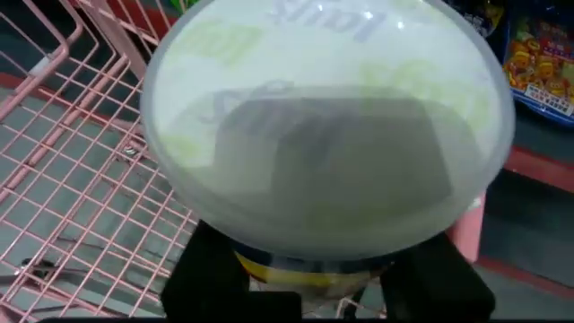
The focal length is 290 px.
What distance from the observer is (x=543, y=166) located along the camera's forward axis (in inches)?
17.36

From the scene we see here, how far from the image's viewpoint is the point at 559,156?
0.444m

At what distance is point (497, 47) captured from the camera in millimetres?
473

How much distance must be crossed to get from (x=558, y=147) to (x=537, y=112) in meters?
0.066

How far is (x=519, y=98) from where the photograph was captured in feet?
1.424

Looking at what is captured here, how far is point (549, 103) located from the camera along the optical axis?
17.26 inches

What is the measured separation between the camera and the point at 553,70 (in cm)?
46.0

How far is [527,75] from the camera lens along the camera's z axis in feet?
1.475

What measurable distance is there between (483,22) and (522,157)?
24.1cm

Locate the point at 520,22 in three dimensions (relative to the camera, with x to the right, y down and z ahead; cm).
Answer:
(38.7, -24.3, 48.3)

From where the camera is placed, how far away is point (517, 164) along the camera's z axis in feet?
1.463

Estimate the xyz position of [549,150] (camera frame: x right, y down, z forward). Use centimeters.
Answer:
(39.9, -2.8, 44.4)

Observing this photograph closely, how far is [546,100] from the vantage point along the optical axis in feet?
1.442

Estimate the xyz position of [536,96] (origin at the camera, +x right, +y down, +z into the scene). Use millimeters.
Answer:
(376, -109, 440)
